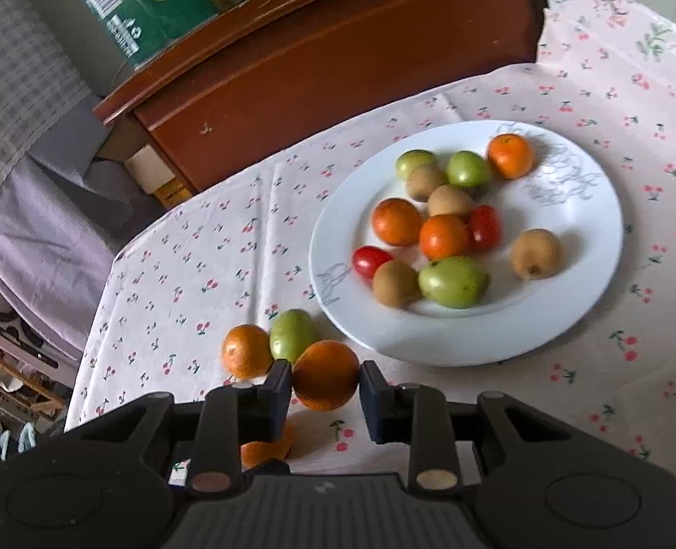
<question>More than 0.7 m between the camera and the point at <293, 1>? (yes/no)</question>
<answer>No.</answer>
